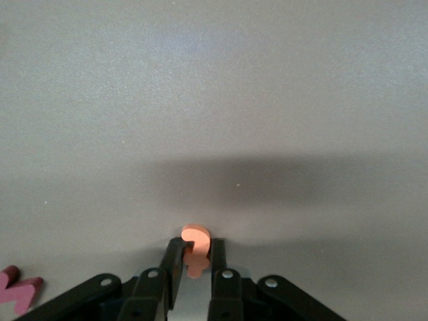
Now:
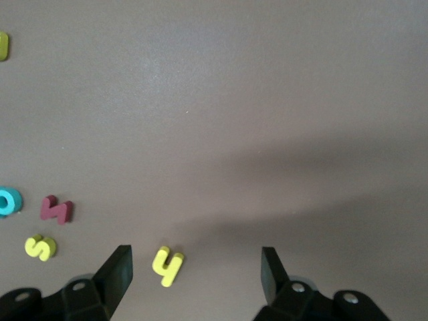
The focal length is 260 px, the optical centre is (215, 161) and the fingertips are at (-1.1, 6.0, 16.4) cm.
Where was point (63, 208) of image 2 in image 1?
[29, 291]
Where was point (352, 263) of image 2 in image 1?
out of view
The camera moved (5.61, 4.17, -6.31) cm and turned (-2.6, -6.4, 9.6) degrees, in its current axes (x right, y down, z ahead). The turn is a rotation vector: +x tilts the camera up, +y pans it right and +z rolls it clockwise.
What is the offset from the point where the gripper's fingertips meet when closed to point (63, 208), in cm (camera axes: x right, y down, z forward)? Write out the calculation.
In image 1: (29, 291)
Lens distortion: small
With the camera's turn undone = (29, 291) rotated by (2.6, 6.4, -9.6) degrees = (94, 293)
Shift in y = 293 − 208 = 85 px
Pixels from centre = 293 − 161 = 132 px
Depth = (focal length × move down − pixels from centre × move ahead) ÷ shift = (260 × 4.17 − 132 × (-6.31)) ÷ 85 = (1084.2 − (-832.92)) ÷ 85 = 1917.12 ÷ 85 = 22.6 cm
Right of the camera ≈ -13.4 cm
Down from the camera ≈ 4.2 cm
From the fingertips = (right, down, depth) − fingertips = (-13.4, 4.2, 22.6) − (-1.1, 6.0, 16.4) = (-12.3, -1.8, 6.2) cm
Between the fingers? no
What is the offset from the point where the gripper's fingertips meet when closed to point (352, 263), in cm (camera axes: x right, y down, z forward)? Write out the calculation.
In image 1: out of view, so can't triangulate
Depth ≈ 22.6 cm
Right of the camera ≈ 12.0 cm
Down from the camera ≈ 9.0 cm
From the fingertips = (right, down, depth) − fingertips = (12.0, 9.0, 22.6) − (-1.1, 6.0, 16.4) = (13.1, 3.0, 6.2) cm
Between the fingers? no
